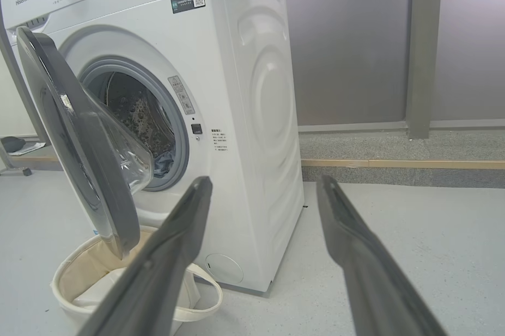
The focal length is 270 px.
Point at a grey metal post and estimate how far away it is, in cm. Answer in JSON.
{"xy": [420, 31], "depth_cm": 110.6}
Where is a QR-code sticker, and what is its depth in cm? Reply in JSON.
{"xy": [199, 2], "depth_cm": 44.9}
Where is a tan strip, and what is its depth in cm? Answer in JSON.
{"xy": [463, 165], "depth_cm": 100.5}
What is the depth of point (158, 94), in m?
0.572
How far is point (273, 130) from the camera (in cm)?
71.9
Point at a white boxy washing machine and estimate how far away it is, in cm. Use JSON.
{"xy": [160, 19], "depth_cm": 48.4}
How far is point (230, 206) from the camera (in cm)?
60.4
